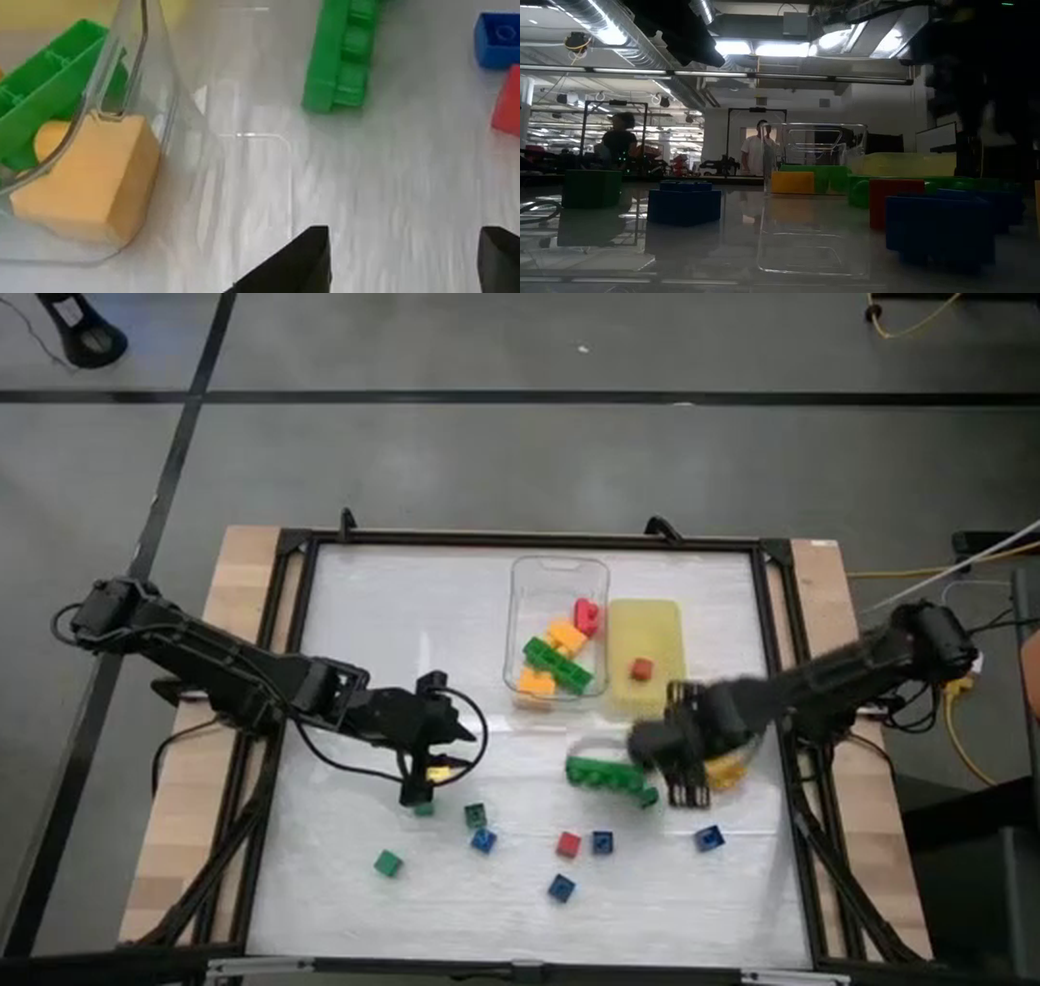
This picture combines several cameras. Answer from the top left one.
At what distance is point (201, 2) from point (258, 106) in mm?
107

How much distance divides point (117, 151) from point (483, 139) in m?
0.216

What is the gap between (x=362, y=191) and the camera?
0.286 metres

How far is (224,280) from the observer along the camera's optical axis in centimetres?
27.0

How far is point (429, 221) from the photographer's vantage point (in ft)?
0.886

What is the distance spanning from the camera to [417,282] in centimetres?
25.3

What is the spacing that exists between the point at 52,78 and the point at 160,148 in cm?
7.0

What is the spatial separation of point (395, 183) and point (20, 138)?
210 millimetres

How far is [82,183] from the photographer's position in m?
0.270

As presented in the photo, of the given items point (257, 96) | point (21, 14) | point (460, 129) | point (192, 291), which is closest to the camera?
point (192, 291)

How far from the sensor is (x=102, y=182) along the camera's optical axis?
0.882 feet

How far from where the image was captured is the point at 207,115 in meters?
0.327

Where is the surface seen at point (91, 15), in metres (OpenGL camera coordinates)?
(-0.114, 0.090, -0.366)

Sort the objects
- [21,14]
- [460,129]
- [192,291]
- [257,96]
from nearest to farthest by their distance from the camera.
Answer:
[192,291] → [460,129] → [257,96] → [21,14]

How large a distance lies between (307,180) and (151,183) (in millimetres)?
92

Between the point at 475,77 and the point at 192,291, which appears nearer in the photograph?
the point at 192,291

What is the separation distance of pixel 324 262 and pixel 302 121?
230mm

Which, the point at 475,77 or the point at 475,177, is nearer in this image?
the point at 475,177

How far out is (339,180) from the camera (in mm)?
292

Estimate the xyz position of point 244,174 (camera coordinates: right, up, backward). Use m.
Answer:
(-0.008, -0.017, -0.302)

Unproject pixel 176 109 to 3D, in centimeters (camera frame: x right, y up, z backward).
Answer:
(-5.3, 2.4, -33.3)

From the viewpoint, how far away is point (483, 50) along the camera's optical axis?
312mm

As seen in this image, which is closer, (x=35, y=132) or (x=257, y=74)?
(x=35, y=132)
